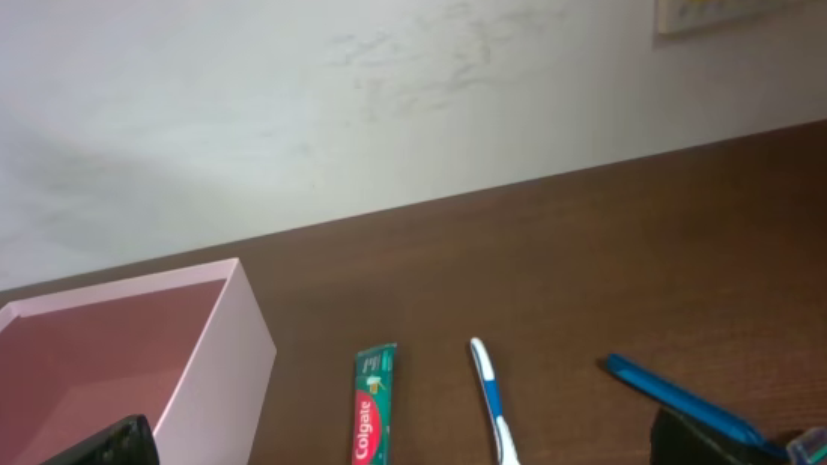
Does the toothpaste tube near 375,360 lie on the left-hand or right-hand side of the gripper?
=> left
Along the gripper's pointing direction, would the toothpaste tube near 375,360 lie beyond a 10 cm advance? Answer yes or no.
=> yes
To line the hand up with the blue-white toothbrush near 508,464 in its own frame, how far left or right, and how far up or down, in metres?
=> right: 0.063 m, then down: 0.135 m
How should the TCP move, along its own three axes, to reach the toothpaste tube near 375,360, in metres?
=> left: 0.012 m, then down: 0.143 m, then forward: 0.224 m
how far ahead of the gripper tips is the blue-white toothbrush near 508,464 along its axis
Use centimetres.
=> about 12.1 cm
